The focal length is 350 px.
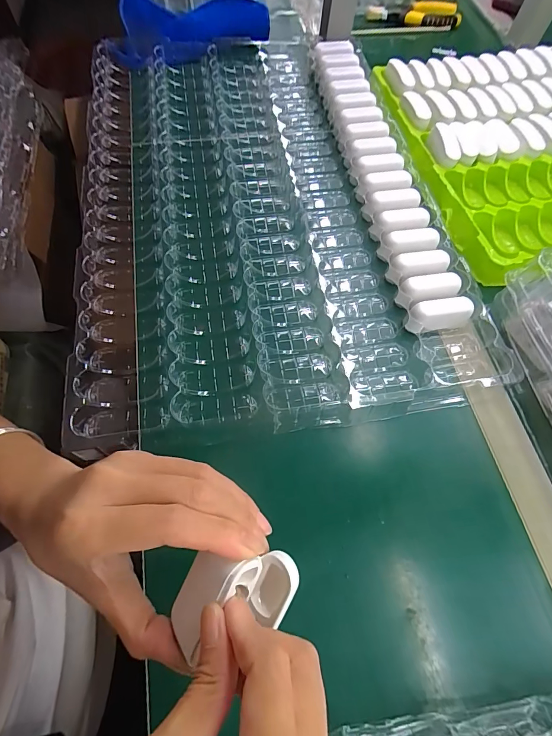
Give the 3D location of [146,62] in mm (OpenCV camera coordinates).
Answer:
(-187, -442, 509)

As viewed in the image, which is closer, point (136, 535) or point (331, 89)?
point (136, 535)

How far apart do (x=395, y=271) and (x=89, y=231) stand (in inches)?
12.40

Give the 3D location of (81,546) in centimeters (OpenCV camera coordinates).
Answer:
(-8.8, 8.1, 15.9)

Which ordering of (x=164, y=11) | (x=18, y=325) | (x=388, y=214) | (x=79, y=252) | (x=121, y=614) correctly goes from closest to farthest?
(x=121, y=614)
(x=79, y=252)
(x=388, y=214)
(x=164, y=11)
(x=18, y=325)

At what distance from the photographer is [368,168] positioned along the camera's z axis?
417 mm

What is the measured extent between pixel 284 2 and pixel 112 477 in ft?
2.553

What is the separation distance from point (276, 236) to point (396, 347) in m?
0.183

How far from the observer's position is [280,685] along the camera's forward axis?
0.128m

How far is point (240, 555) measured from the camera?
16.7 cm

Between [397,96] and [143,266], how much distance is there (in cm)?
42.0

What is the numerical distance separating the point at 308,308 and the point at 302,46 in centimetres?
44.3

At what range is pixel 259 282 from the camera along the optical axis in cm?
36.7

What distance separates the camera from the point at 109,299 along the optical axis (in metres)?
0.348

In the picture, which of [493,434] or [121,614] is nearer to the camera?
[121,614]

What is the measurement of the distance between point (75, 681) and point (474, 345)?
473 mm

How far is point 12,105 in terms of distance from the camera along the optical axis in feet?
2.769

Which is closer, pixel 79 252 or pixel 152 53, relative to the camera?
pixel 79 252

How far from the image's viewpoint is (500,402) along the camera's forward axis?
329 millimetres

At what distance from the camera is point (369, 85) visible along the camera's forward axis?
49.0 cm

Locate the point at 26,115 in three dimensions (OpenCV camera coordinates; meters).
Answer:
(-0.604, -0.612, 0.852)

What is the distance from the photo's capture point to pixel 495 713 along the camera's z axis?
0.221 meters

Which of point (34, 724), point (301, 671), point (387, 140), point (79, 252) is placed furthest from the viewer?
point (387, 140)
